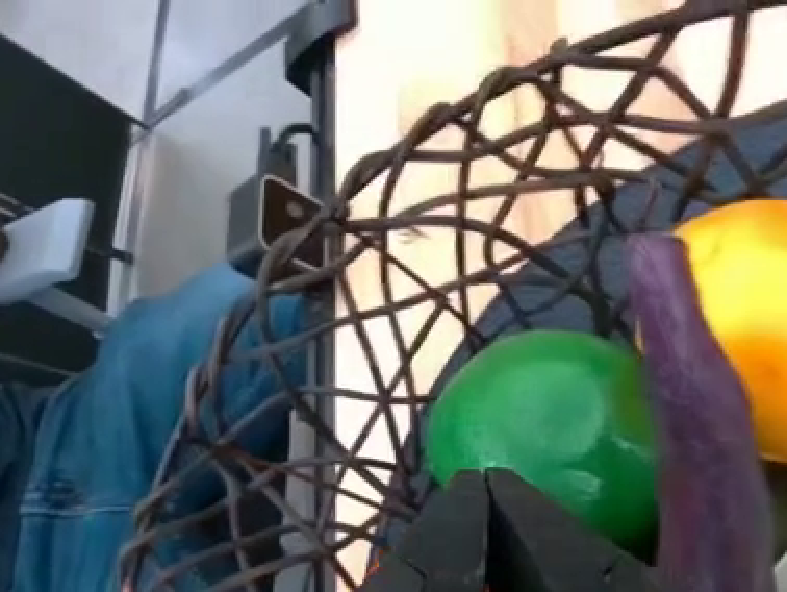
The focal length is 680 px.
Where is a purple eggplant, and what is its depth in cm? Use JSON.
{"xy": [715, 503], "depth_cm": 10.9}
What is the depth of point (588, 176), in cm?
18.1
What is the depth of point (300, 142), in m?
0.37
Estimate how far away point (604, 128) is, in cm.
17.1
